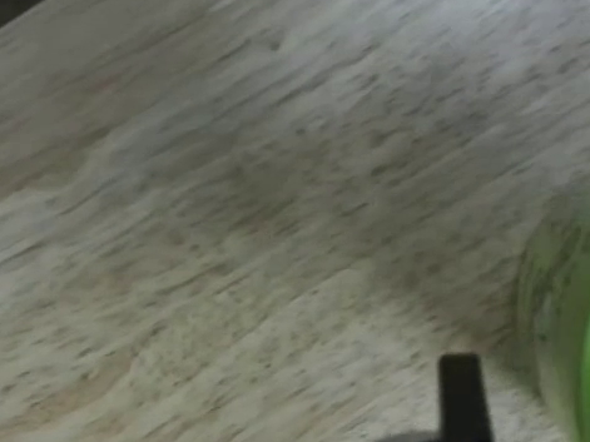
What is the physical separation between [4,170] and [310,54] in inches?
3.42

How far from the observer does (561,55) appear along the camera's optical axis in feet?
0.78

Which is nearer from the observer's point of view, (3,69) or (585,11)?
(585,11)

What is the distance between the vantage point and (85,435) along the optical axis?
0.26 metres

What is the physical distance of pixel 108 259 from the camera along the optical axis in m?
0.26

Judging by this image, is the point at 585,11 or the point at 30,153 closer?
the point at 585,11

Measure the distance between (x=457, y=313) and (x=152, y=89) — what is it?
100mm

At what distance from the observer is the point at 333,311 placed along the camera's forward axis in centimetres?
25.0

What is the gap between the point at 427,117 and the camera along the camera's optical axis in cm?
24.3

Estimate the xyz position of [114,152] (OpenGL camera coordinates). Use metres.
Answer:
(-0.047, 0.018, -0.254)

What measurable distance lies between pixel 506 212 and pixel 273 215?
0.205 feet

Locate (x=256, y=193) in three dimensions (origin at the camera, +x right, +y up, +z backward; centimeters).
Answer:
(-1.0, 0.7, -25.0)

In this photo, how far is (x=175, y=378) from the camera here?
0.842 feet

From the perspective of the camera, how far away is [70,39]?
254 mm

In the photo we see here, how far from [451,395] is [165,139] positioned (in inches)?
5.14

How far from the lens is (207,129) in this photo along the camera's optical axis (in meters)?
0.25

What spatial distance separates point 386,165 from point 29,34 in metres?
0.10

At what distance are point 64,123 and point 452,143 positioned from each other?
102 mm

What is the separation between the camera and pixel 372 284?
24.8 cm

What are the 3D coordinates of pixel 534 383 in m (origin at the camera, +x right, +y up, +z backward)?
(0.066, -0.045, -0.244)
